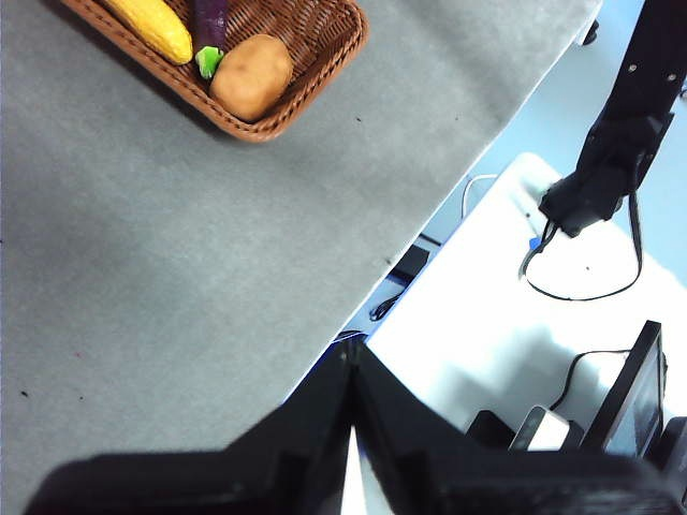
(1) What's the depth to the table at (162, 269)?
(A) 814 mm
(B) 3075 mm
(C) 1582 mm
(D) 419 mm
Solution: (D)
(2) The surface at (46, 87) is how far from the table at (162, 269)?
(A) 120 mm
(B) 196 mm
Solution: (B)
(3) I want to know how far the basket we list potato at (252, 75) is from the camera.
(A) 124 mm
(B) 445 mm
(C) 189 mm
(D) 290 mm
Solution: (B)
(4) Estimate depth: the surface at (46, 87).
(A) 434 mm
(B) 60 mm
(C) 225 mm
(D) 116 mm
Solution: (A)
(5) Is the surface at (559, 334) or is the surface at (58, 449) the farther one from the camera?
(A) the surface at (58, 449)
(B) the surface at (559, 334)
Solution: (B)
(6) i need the depth for the surface at (210, 271)
(A) 1081 mm
(B) 683 mm
(C) 431 mm
Solution: (C)
(7) Distance of the surface at (227, 418) from the lens?
(A) 400 mm
(B) 665 mm
(C) 145 mm
(D) 240 mm
Solution: (A)
